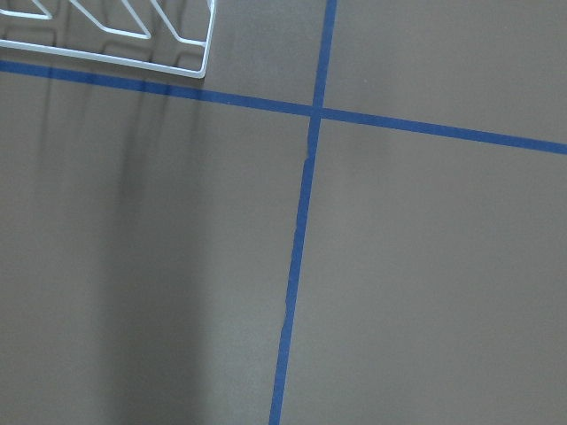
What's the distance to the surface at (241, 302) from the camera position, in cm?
Close to 37.9 cm.
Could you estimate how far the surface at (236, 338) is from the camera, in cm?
Looks like 37.9 cm.
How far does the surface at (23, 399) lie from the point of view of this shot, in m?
Roughly 0.367 m from the viewpoint.
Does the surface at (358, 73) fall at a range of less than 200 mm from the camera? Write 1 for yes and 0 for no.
0
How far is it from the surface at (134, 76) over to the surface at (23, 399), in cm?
Straight line: 30.9 cm.
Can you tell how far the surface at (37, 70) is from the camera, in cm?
Depth: 36.5 cm.
